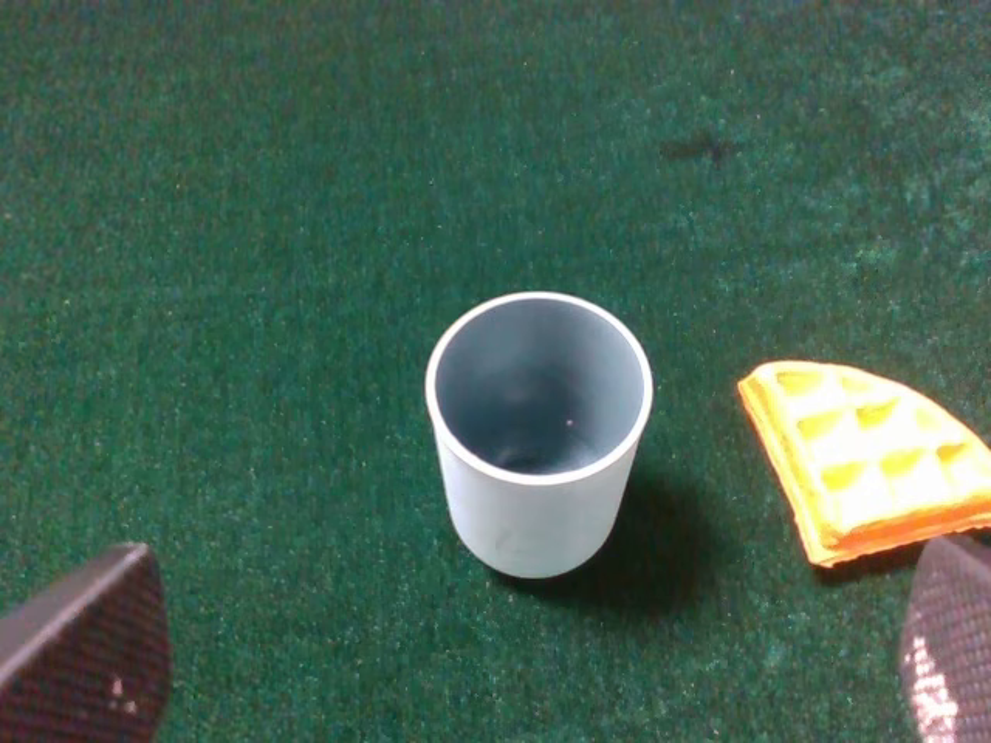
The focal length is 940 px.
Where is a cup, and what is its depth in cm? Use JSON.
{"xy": [538, 432], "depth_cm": 38.0}
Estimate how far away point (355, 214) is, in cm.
47.1
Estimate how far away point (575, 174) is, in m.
0.49
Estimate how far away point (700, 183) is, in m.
0.48
